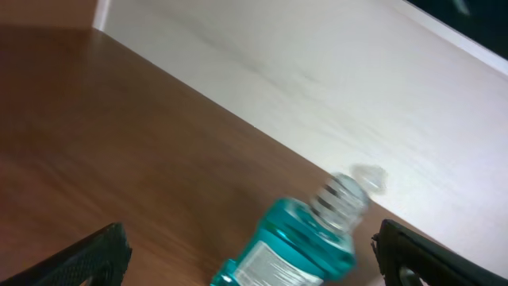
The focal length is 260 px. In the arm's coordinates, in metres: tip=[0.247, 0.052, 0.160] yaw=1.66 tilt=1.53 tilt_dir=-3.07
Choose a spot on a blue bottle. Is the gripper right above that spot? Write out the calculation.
Blue bottle: pixel (298, 253)
Spot straight below the gripper: below the picture
Offset right in the picture ≈ 0.073 m
Offset up in the picture ≈ 0.063 m
Picture right, in the arm's axes = (cos(yaw), sin(yaw)) = (cos(1.66), sin(1.66)) = (-0.089, 0.996)
Picture up, in the arm's axes = (-sin(yaw), cos(yaw)) = (-0.996, -0.089)
Move = offset right · picture right + offset up · picture up = 0.073 · (-0.089, 0.996) + 0.063 · (-0.996, -0.089) = (-0.069, 0.067) m
Goal = tip + move = (0.247, 0.052) + (-0.069, 0.067) = (0.178, 0.119) m
Distance to move = √((-0.069)² + 0.067²) = 0.096 m
Lined up (within 0.02 m)? 0.096 ≥ 0.02, so no
